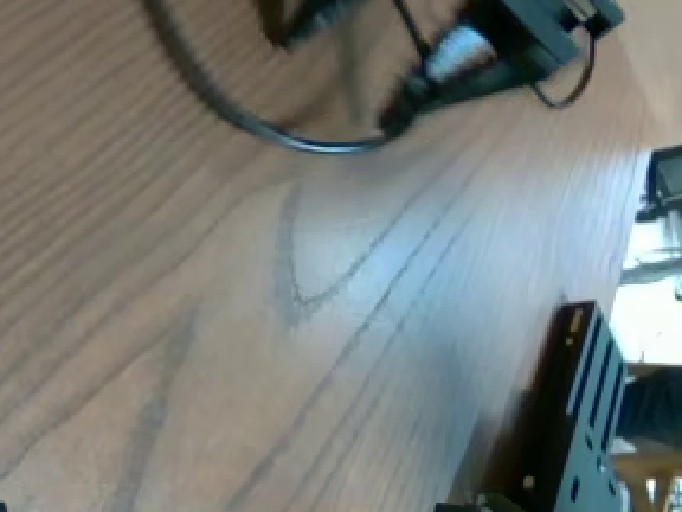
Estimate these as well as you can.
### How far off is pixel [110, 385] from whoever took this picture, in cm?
22.4 cm

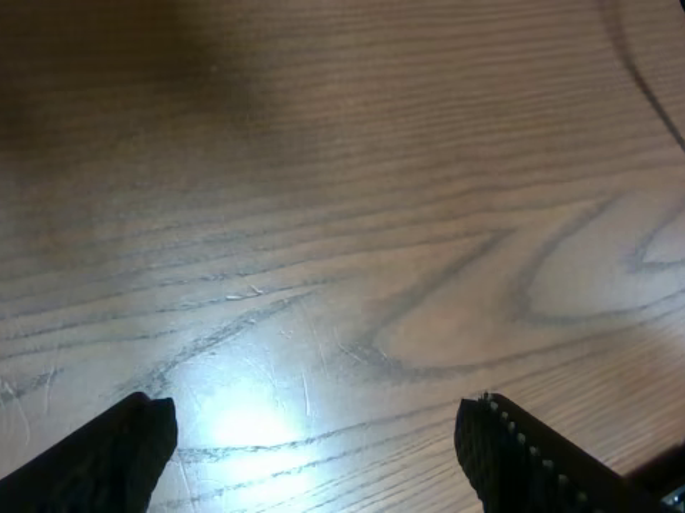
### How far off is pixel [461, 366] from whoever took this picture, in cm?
25.2 cm

